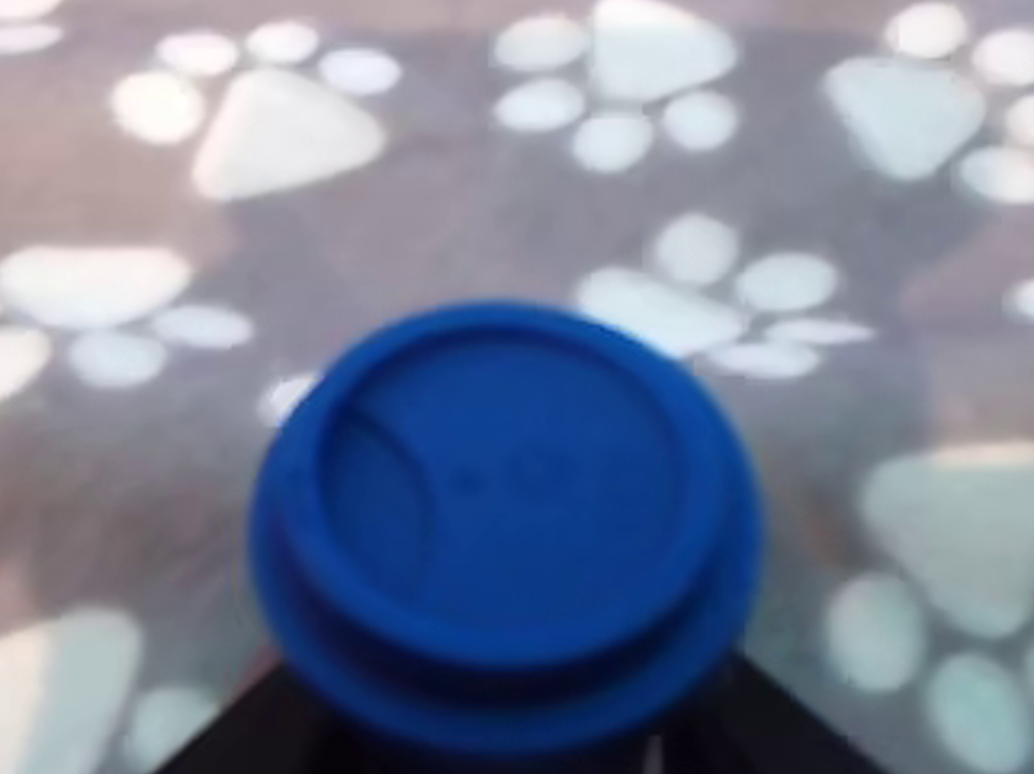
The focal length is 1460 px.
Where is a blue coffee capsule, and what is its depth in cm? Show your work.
Position in the image: (508, 525)
Opposite edges: (449, 759), (560, 314)
Apparent size = √((560 - 449)² + (759 - 314)²) = 459 px
Real size ≈ 3.3 cm
Distance from the camera = focal length × real size / apparent size = 1460 × 3.3 / 459 = 10.5 cm
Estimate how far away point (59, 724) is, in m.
0.134
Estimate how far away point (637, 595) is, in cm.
9.3
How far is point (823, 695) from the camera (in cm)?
13.9
